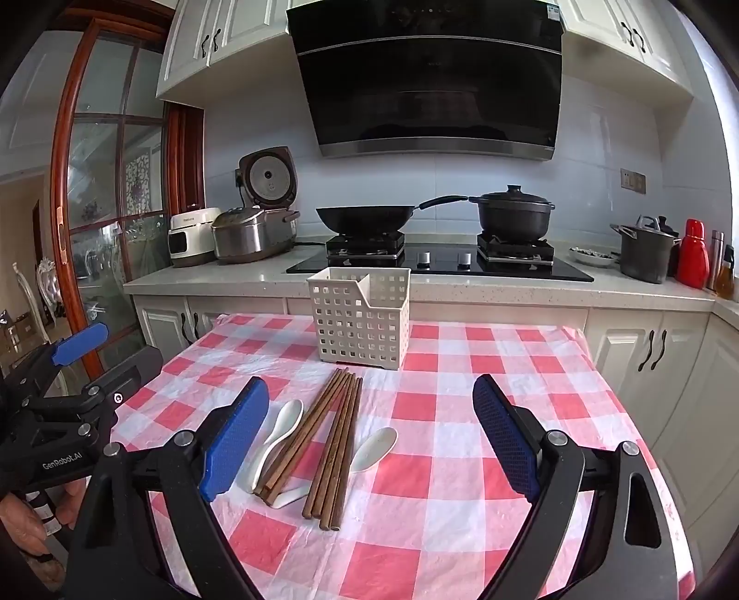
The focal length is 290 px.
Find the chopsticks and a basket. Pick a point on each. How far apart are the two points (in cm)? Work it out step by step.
Chopsticks: at (333, 443), depth: about 29.8 cm
Basket: at (360, 318), depth: about 43.3 cm
Gap in the image plane: about 14.1 cm
Depth gap = 43.3 - 29.8 = 13.5 cm
Total distance = sqrt(gap in the image plane^2 + depth gap^2) = sqrt(14.1^2 + 13.5^2) = 19.5 cm
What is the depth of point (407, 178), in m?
1.064
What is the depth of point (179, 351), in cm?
87.1
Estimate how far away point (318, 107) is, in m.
0.846
